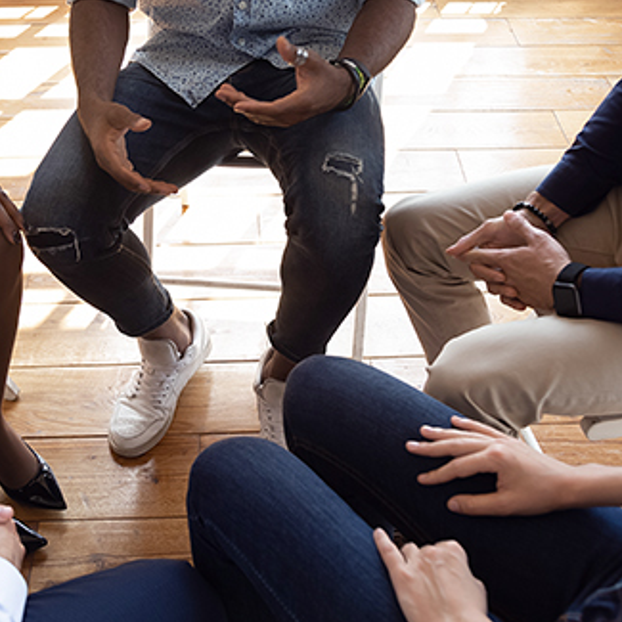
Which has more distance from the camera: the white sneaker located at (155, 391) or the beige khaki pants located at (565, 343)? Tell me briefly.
The white sneaker.
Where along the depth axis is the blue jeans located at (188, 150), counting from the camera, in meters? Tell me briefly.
About 1.50 m.
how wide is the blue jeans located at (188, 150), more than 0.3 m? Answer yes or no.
yes
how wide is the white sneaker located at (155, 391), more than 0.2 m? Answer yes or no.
no
